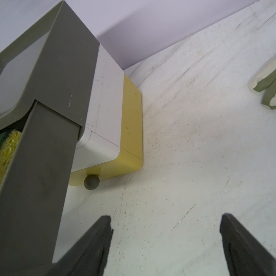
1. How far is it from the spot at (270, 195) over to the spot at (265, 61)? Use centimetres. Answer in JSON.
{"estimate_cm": 22.7}
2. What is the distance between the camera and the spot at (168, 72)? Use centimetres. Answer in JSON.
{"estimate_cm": 38.5}
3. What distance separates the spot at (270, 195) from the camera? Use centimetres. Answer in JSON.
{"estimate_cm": 18.5}
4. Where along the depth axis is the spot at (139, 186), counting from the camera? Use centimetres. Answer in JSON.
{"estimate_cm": 31.2}
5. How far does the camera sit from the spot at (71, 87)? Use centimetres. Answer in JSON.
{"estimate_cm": 22.2}
